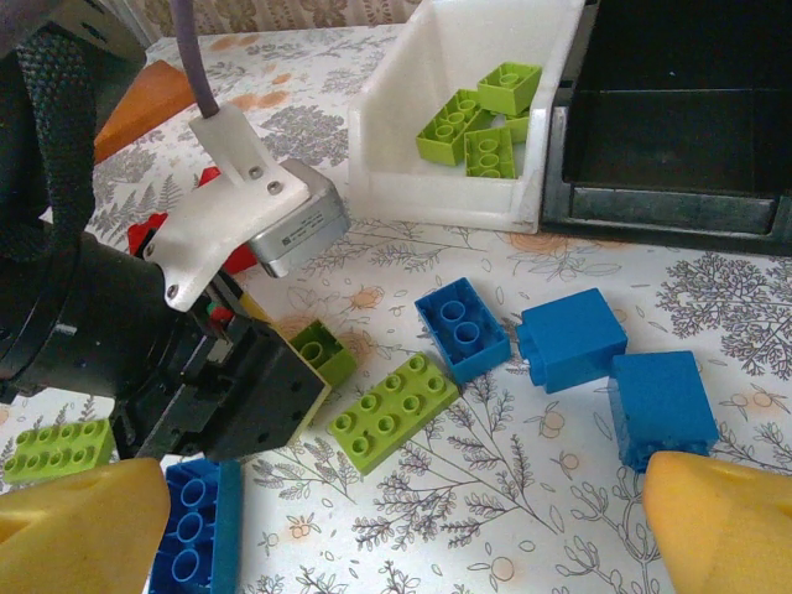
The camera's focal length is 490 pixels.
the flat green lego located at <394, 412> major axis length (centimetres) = 6.2
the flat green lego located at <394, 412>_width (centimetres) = 3.2
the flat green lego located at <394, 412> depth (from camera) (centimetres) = 24.4
